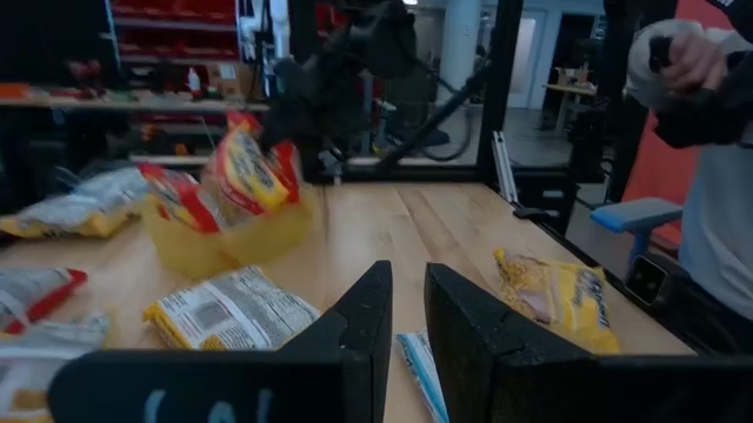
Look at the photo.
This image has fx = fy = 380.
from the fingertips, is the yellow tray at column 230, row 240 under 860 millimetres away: yes
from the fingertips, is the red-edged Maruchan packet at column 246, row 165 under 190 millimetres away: no
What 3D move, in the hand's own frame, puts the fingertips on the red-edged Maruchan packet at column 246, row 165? left 161 millimetres; down 38 millimetres; forward 327 millimetres
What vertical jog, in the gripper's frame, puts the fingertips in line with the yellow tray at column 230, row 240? down 111 millimetres
